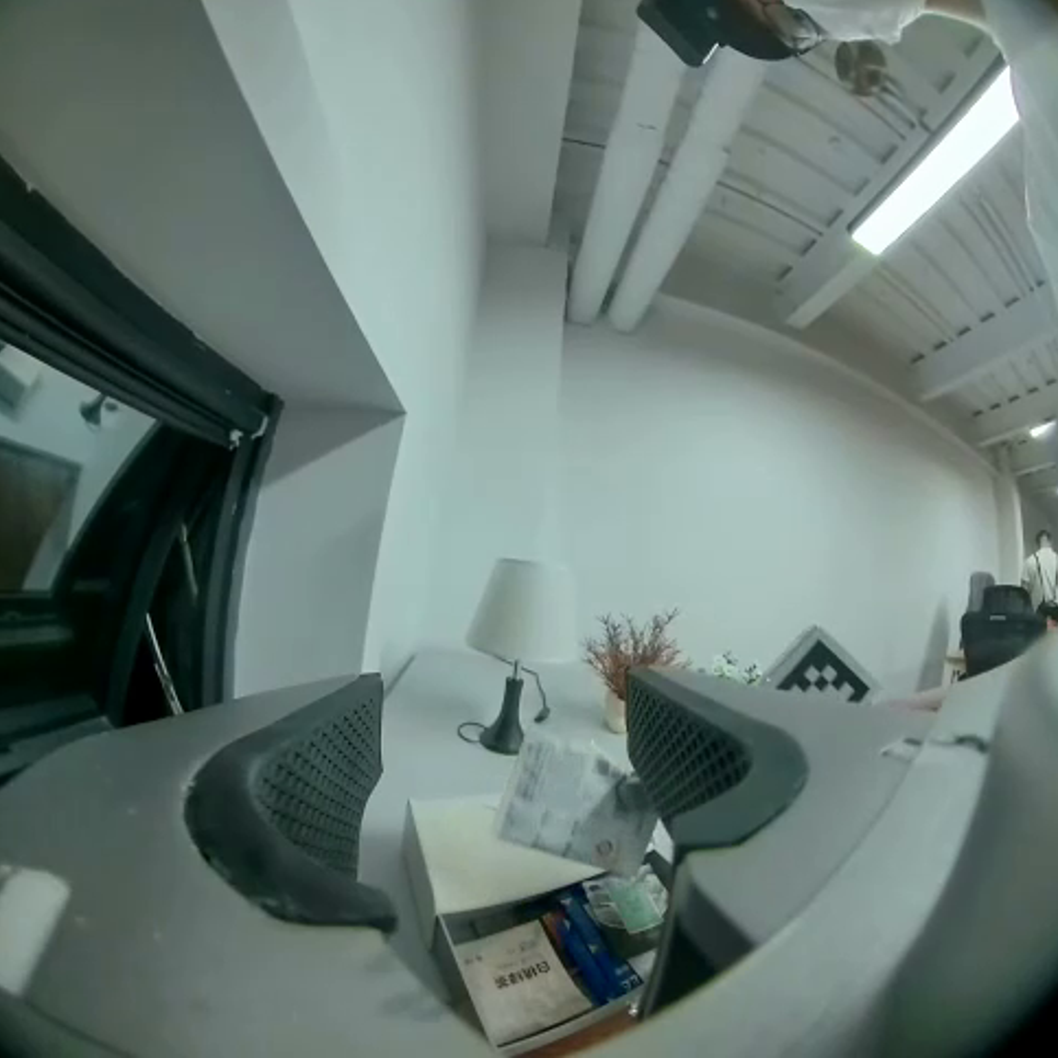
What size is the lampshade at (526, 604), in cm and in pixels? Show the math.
Actual size ~ 16.4 cm
Endpoints: (520, 659), (531, 561)
Size in the image = sqrt((531 - 520)**2 + (659 - 561)**2) = 99 px
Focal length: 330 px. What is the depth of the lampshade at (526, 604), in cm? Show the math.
Depth = focal length * actual size / size in the image = 330 * 16.4 / 99 = 54.7 cm
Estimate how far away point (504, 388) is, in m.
1.25
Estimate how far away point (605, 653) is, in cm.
67.5
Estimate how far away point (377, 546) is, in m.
0.56
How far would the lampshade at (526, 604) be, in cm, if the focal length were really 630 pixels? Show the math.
Depth = focal length * actual size / size in the image = 630 * 16.4 / 99 = 104.4 cm
